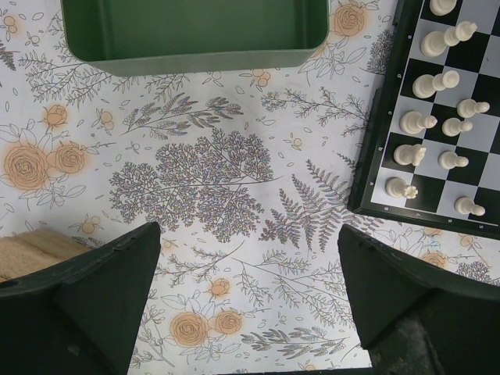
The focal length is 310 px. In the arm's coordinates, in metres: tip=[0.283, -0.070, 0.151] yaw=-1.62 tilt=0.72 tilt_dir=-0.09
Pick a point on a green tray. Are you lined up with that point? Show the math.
Green tray: at (123, 37)
Spot straight below the gripper: (243, 189)
Error right in the image ≈ -0.105 m
Error up in the image ≈ 0.133 m
Image right, in the arm's axes = (cos(yaw), sin(yaw)) = (cos(-1.62), sin(-1.62)) = (-0.049, -0.999)
Image up, in the arm's axes = (-sin(yaw), cos(yaw)) = (0.999, -0.049)
Move = error right × image right + error up × image up = -0.105 × (-0.049, -0.999) + 0.133 × (0.999, -0.049) = (0.138, 0.098) m
New position = tip + move = (0.283, -0.070) + (0.138, 0.098) = (0.421, 0.028) m
Distance to move = √(0.138² + 0.098²) = 0.169 m
Lined up (within 0.02 m)? 0.169 ≥ 0.02, so no
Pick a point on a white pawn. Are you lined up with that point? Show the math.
White pawn: at (466, 206)
Spot straight below the gripper: (243, 189)
Error right in the image ≈ 0.204 m
Error up in the image ≈ -0.011 m
Image right, in the arm's axes = (cos(yaw), sin(yaw)) = (cos(-1.62), sin(-1.62)) = (-0.049, -0.999)
Image up, in the arm's axes = (-sin(yaw), cos(yaw)) = (0.999, -0.049)
Move = error right × image right + error up × image up = 0.204 × (-0.049, -0.999) + (-0.011) × (0.999, -0.049) = (-0.021, -0.203) m
New position = tip + move = (0.283, -0.070) + (-0.021, -0.203) = (0.262, -0.273) m
Distance to move = √((-0.021)² + (-0.203)²) = 0.204 m
Lined up (within 0.02 m)? 0.204 ≥ 0.02, so no
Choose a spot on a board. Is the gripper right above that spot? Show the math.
Board: at (474, 58)
Spot straight below the gripper: (243, 189)
Error right in the image ≈ 0.197 m
Error up in the image ≈ 0.118 m
Image right, in the arm's axes = (cos(yaw), sin(yaw)) = (cos(-1.62), sin(-1.62)) = (-0.049, -0.999)
Image up, in the arm's axes = (-sin(yaw), cos(yaw)) = (0.999, -0.049)
Move = error right × image right + error up × image up = 0.197 × (-0.049, -0.999) + 0.118 × (0.999, -0.049) = (0.108, -0.203) m
New position = tip + move = (0.283, -0.070) + (0.108, -0.203) = (0.391, -0.273) m
Distance to move = √(0.108² + (-0.203)²) = 0.230 m
Lined up (within 0.02 m)? 0.230 ≥ 0.02, so no
